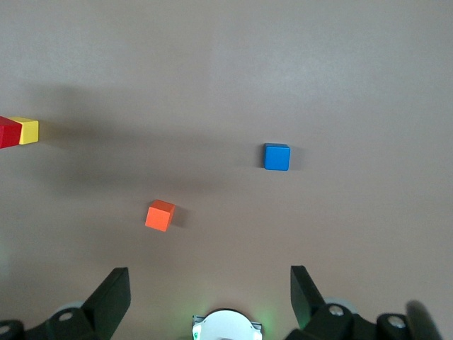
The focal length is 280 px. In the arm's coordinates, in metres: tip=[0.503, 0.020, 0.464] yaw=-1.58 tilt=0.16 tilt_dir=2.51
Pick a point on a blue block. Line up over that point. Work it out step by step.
Blue block: at (277, 154)
Spot straight below the gripper: (240, 147)
Gap right in the picture ≈ 0.079 m
Gap up in the picture ≈ -0.006 m
Picture right, in the arm's axes = (cos(yaw), sin(yaw)) = (cos(-1.58), sin(-1.58)) = (-0.009, -1.000)
Picture up, in the arm's axes = (-sin(yaw), cos(yaw)) = (1.000, -0.009)
Move = gap right × picture right + gap up × picture up = 0.079 × (-0.009, -1.000) + (-0.006) × (1.000, -0.009) = (-0.007, -0.079) m
New position = tip + move = (0.503, 0.020) + (-0.007, -0.079) = (0.496, -0.059) m
Distance to move = √((-0.007)² + (-0.079)²) = 0.079 m
Lined up to begin with (within 0.02 m)? 0.079 ≥ 0.02, so no
